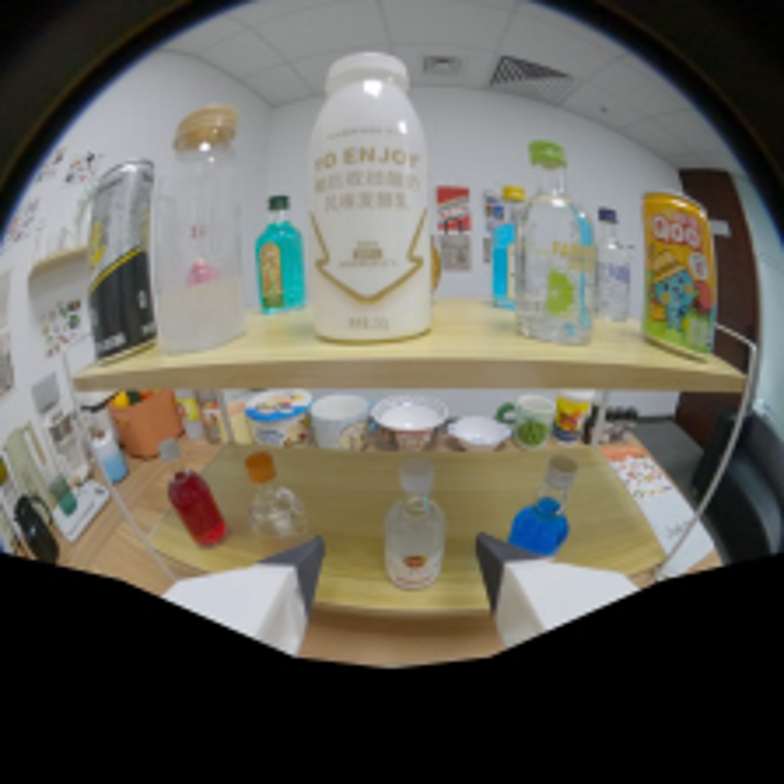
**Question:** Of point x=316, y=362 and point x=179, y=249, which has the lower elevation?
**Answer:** point x=316, y=362

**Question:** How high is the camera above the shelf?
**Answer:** 20.0 cm

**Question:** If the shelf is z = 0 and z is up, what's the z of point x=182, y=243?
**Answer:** 22.6 cm

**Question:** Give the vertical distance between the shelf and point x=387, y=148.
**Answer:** 24.9 cm

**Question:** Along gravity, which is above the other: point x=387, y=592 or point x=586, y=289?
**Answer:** point x=586, y=289

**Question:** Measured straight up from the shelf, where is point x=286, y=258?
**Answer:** 21.3 cm

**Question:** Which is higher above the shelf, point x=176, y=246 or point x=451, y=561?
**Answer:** point x=176, y=246

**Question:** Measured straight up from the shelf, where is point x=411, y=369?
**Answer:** 16.7 cm

